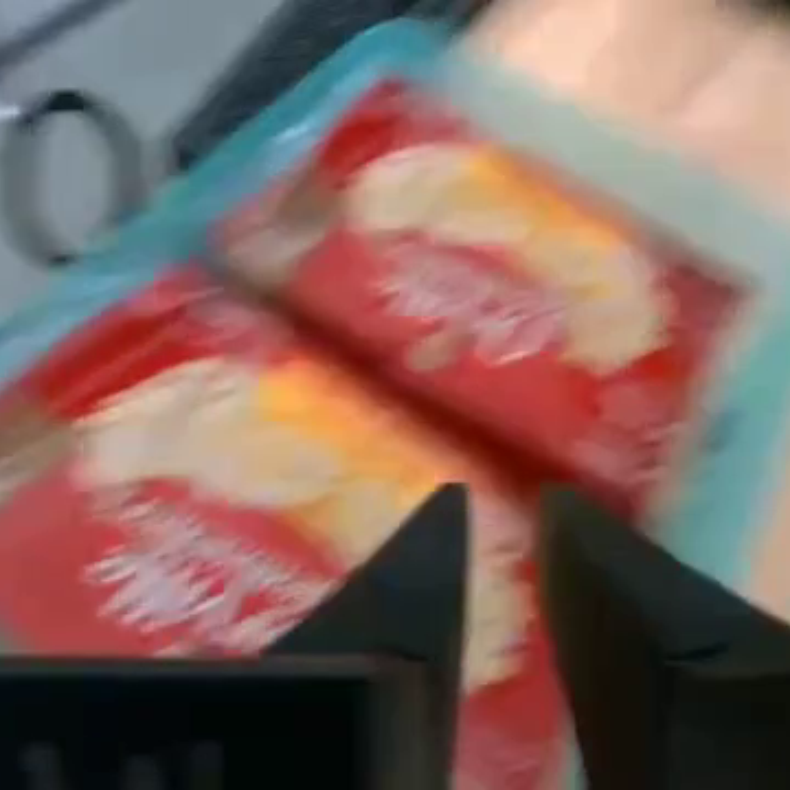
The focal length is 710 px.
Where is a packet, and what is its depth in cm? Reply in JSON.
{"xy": [514, 303], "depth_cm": 23.0}
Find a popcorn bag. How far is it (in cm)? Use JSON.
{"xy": [150, 503], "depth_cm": 16.7}
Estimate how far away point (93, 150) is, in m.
1.30
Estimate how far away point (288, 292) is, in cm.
21.5
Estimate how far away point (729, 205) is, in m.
0.25
